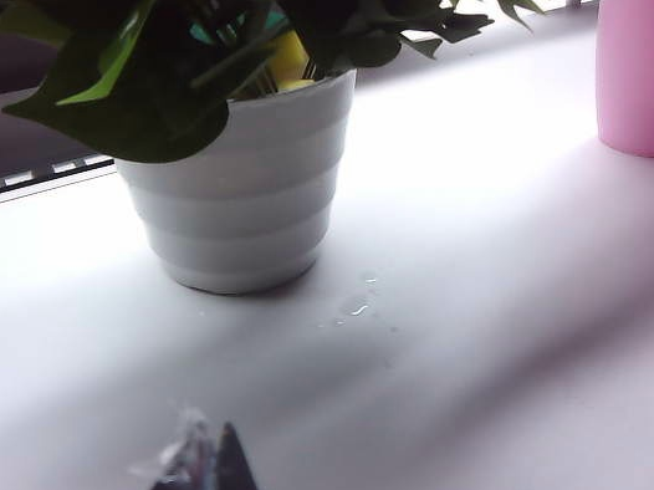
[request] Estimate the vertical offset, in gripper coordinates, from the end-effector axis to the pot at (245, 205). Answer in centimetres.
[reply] down by 6.0
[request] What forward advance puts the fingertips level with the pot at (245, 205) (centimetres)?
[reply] 20.2
